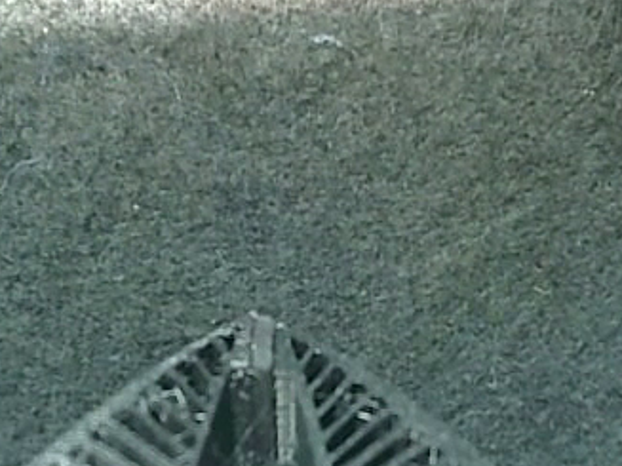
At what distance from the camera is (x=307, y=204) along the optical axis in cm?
14.8

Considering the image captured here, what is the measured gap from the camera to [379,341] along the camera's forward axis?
0.146 metres

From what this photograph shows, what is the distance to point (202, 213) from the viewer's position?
5.86 inches

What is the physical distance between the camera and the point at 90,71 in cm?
15.2

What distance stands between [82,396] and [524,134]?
0.286 feet

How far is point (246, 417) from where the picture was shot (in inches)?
4.78

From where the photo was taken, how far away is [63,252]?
150mm

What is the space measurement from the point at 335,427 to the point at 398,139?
5.8 cm

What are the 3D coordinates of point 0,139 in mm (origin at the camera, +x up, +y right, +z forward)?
(16, -55, 152)

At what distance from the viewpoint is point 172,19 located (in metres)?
0.152

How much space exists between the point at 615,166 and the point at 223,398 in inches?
3.04

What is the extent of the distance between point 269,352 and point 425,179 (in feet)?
0.140

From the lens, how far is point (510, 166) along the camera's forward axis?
0.147 m

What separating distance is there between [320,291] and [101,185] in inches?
1.67

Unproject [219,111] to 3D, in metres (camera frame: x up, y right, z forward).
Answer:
(0.021, -0.016, 0.150)

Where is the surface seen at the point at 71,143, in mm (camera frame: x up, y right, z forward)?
(16, -42, 151)

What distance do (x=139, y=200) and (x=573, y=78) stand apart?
7.7cm

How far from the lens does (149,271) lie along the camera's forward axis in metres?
0.149
